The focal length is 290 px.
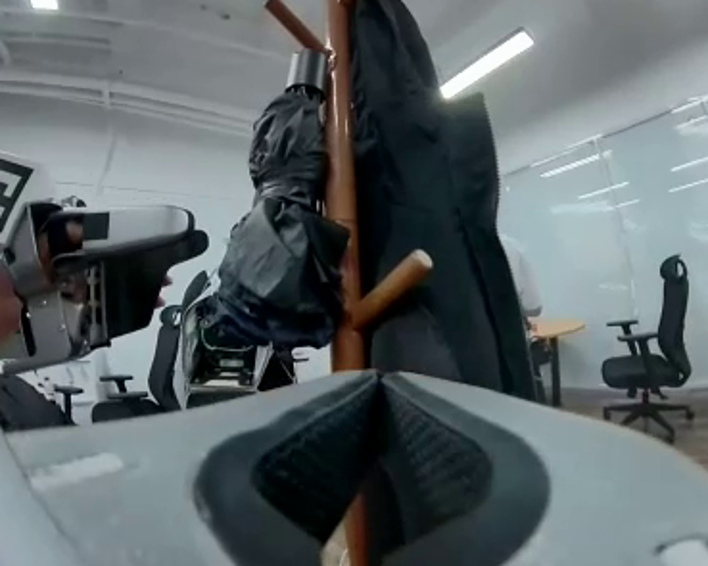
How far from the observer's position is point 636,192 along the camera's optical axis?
76.51 inches

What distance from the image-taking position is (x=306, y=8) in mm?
2065

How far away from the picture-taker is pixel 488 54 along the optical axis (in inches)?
69.20

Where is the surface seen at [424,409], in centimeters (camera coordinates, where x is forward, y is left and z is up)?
(8.1, -2.0, -3.7)

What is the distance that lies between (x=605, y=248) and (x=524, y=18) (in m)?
2.519

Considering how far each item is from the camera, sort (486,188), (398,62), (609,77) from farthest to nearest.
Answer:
1. (609,77)
2. (398,62)
3. (486,188)

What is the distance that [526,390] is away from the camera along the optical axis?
0.765ft

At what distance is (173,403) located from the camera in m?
1.881

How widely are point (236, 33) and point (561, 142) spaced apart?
3724mm

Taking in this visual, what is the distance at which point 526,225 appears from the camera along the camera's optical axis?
116.48 inches

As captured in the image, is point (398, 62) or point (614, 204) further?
point (614, 204)

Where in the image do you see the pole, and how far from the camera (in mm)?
(338, 37), 275 mm

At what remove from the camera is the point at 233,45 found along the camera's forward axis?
1787 mm

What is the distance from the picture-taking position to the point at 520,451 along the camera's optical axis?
0.178 ft

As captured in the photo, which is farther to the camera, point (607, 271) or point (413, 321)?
point (607, 271)

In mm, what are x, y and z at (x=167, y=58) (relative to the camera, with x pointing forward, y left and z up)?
(2112, 1923, 2136)

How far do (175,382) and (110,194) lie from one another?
1.710 meters

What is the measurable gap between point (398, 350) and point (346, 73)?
29.5cm
